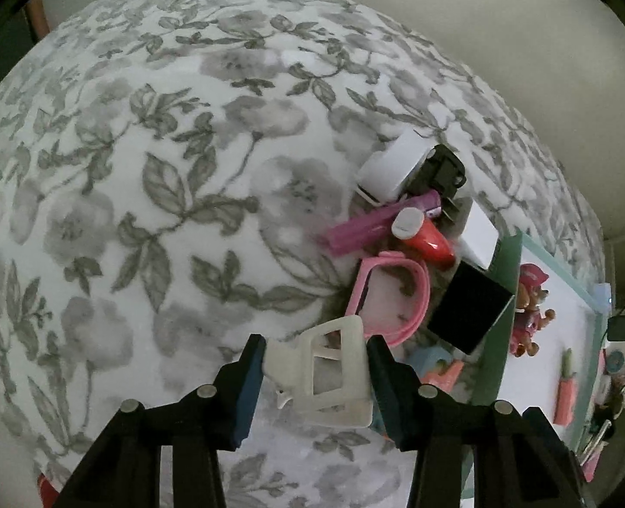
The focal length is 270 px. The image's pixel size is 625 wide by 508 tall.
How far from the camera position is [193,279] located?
0.141 m

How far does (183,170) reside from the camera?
6.10 inches

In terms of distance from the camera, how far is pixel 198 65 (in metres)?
0.175

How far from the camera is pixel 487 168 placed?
0.219 metres

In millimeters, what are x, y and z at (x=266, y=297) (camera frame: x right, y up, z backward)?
(-26, -25, -148)

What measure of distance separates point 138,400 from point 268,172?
16.6cm

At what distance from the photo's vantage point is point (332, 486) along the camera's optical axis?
0.410 feet

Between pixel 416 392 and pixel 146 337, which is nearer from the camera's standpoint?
pixel 416 392

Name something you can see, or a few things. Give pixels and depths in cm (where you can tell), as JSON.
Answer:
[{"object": "red bottle", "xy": [427, 240], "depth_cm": 13.9}, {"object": "pink band", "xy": [394, 296]}, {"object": "flowered bedspread", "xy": [150, 200], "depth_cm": 14.6}, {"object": "black box", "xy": [468, 311], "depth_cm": 13.6}]

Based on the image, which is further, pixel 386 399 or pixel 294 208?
pixel 294 208

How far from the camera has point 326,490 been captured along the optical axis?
4.87 inches

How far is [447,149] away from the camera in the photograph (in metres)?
0.168

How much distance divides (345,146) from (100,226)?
18.1 cm

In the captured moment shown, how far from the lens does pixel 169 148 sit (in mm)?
156

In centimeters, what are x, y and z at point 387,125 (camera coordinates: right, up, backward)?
(6.3, 10.9, -20.0)

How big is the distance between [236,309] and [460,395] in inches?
6.88

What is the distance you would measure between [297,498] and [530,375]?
0.239m

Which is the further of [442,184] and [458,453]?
[442,184]
